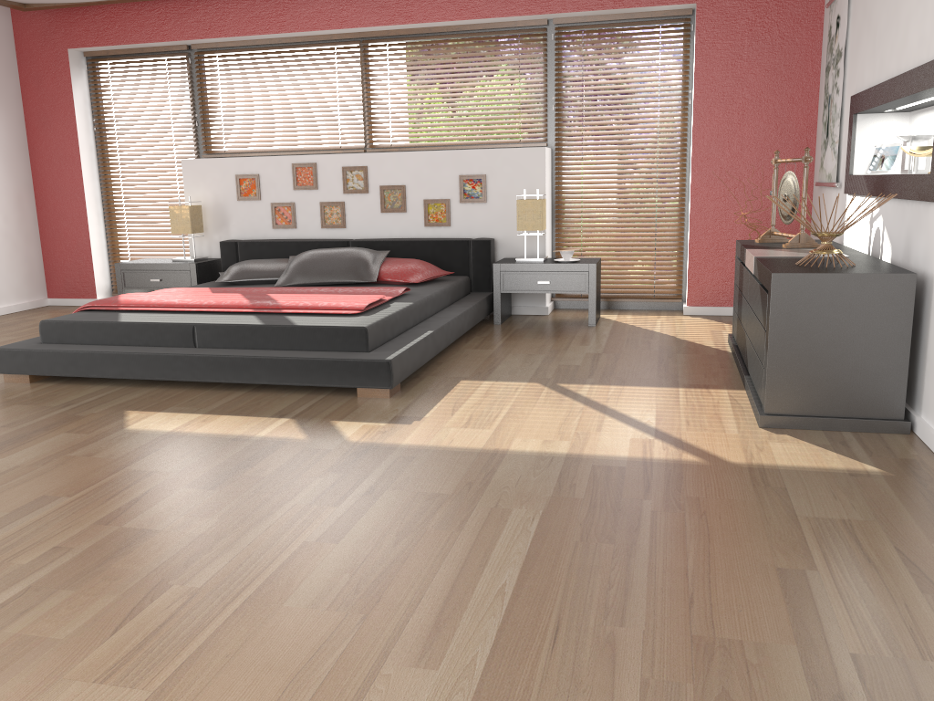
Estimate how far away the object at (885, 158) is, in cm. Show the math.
Edges: (866, 172), (899, 145)
Real size ~ 21.5 cm
Apparent size = sqrt((899 - 866)**2 + (172 - 145)**2) = 43 px
Focal length ~ 810 px
Depth = focal length * real size / apparent size = 810 * 21.5 / 43 = 405.0 cm
